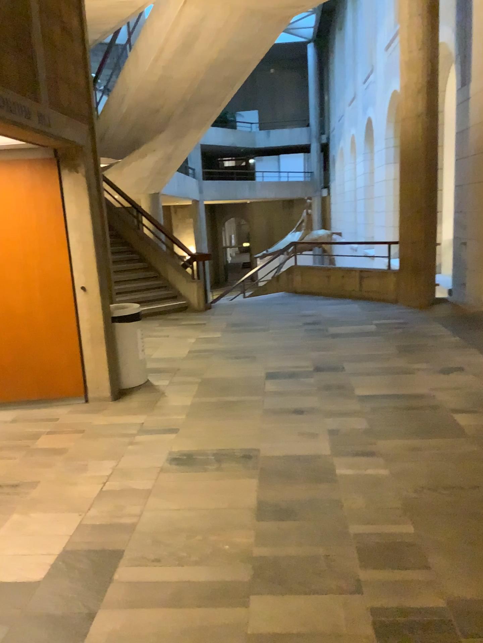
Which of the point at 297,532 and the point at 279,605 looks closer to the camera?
the point at 279,605

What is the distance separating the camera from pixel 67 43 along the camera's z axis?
455 cm

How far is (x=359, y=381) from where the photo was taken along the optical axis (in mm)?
4629

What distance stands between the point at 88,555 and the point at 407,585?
4.60 ft

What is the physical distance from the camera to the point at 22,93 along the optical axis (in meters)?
3.67

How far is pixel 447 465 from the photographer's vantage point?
10.1 feet

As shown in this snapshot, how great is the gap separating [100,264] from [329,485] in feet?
8.58

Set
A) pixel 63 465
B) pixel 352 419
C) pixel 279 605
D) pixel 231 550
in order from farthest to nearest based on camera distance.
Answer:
1. pixel 352 419
2. pixel 63 465
3. pixel 231 550
4. pixel 279 605

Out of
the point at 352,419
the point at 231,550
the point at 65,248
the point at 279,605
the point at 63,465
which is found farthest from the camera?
the point at 65,248

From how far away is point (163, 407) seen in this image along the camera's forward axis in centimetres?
430

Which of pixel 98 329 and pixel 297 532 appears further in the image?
pixel 98 329

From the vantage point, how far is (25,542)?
258 centimetres

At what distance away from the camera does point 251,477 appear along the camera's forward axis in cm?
307

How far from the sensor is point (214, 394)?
452cm

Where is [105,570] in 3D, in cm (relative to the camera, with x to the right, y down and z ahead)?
(-59, 112, 234)

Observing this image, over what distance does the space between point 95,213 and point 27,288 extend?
32.8 inches

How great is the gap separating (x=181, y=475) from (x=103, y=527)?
61 cm

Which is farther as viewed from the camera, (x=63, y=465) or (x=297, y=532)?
(x=63, y=465)

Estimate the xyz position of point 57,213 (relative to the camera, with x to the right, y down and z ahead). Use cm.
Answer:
(-147, -81, 429)

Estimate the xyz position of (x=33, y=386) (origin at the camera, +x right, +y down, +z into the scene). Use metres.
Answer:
(-1.76, 0.61, 4.52)

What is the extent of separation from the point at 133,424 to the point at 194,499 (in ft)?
4.11

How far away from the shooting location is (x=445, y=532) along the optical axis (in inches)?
96.4

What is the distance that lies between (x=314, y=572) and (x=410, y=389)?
2442mm
